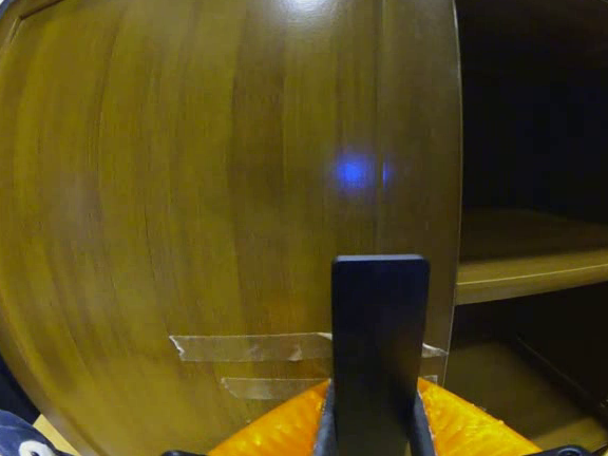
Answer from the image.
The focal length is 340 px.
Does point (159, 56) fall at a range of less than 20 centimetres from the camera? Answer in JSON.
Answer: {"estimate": true}
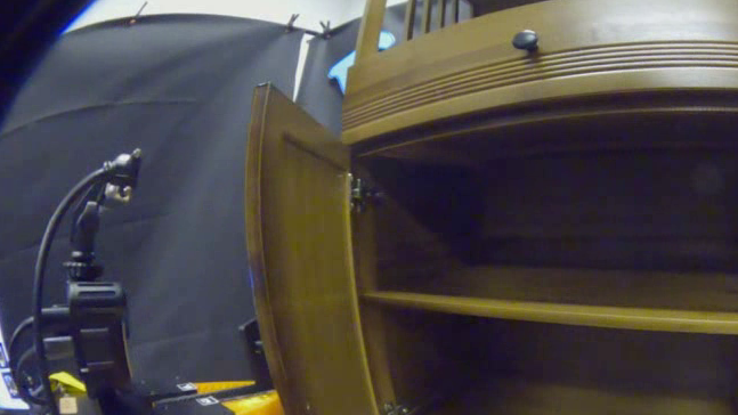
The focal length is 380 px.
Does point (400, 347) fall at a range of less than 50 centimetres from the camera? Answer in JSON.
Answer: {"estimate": true}
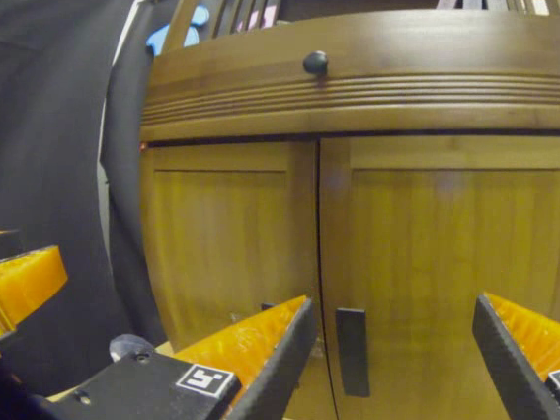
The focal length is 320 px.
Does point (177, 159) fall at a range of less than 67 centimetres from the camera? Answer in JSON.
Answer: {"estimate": true}
